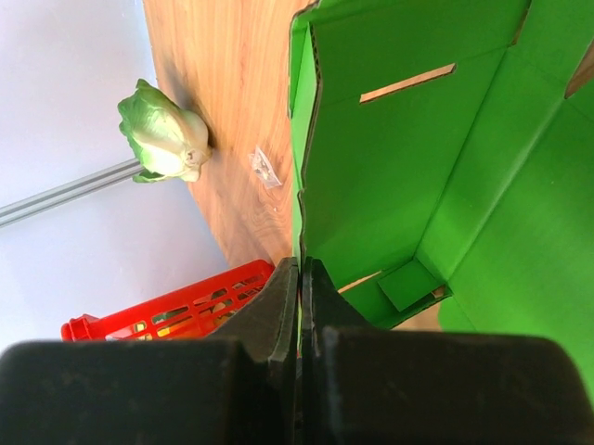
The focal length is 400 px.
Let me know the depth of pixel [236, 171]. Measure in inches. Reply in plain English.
Pixel [236, 171] is at a depth of 19 in.
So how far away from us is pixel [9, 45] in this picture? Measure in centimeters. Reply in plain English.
Pixel [9, 45] has a depth from the camera of 52 cm.
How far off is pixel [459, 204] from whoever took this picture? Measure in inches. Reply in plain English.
Pixel [459, 204] appears at a camera distance of 7 in.
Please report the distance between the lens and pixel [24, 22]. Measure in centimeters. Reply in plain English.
Pixel [24, 22] appears at a camera distance of 51 cm.
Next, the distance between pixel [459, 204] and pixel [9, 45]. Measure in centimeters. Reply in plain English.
The 3D distance between pixel [459, 204] and pixel [9, 45] comes to 62 cm.
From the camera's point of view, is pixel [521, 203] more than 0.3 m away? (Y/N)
N.
